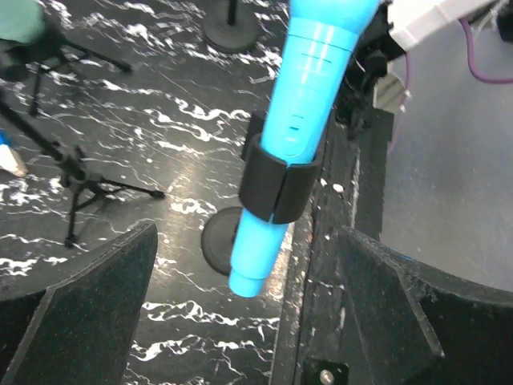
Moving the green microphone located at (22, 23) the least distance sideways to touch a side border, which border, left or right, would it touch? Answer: left
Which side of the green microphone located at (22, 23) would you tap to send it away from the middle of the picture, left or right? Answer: right
